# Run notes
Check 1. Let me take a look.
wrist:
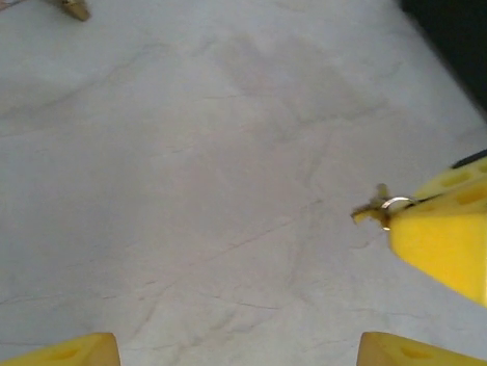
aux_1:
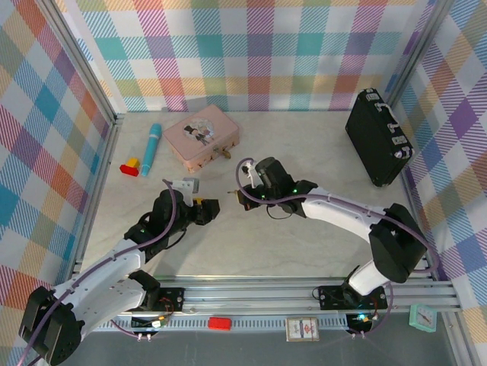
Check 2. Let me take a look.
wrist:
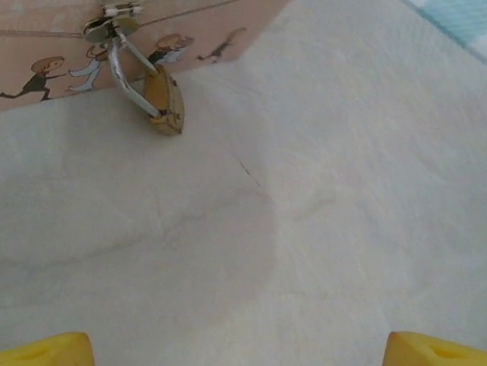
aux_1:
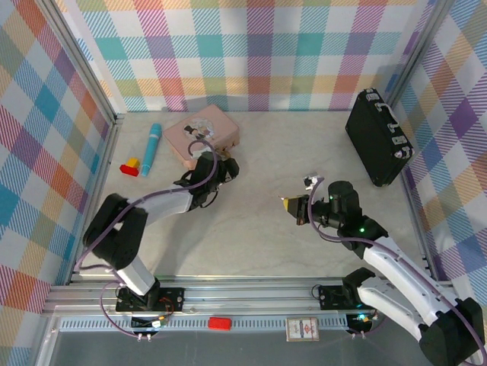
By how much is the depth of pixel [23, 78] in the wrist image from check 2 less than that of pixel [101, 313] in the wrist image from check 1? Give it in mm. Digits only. 54
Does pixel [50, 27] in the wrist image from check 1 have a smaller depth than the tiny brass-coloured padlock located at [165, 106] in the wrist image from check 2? No
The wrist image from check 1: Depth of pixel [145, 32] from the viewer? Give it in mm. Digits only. 338
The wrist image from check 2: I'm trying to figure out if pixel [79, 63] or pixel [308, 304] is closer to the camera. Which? pixel [79, 63]
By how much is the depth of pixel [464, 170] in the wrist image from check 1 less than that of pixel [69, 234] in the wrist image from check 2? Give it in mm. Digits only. 24
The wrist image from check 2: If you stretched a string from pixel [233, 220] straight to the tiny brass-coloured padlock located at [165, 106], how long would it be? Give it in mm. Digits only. 71
